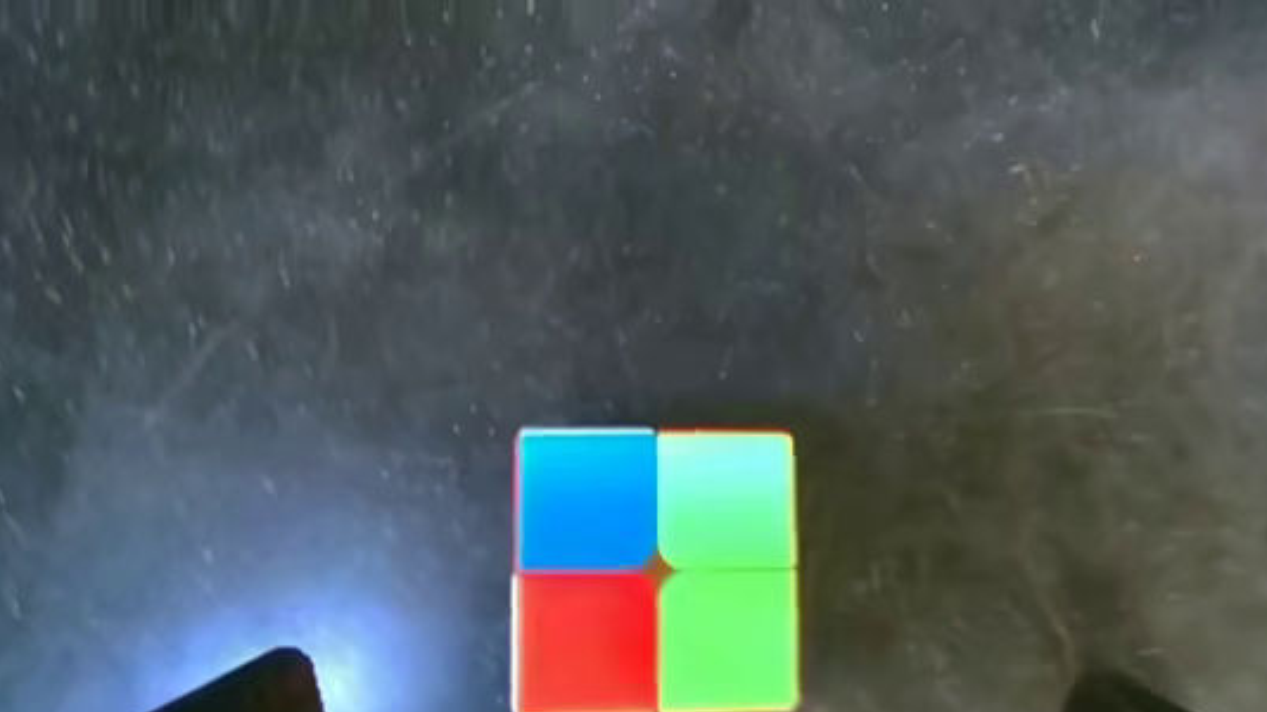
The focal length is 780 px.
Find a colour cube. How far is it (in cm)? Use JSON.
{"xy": [656, 632], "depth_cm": 13.3}
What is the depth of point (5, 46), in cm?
18.4
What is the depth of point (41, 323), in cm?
17.7
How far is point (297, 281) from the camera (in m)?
0.184
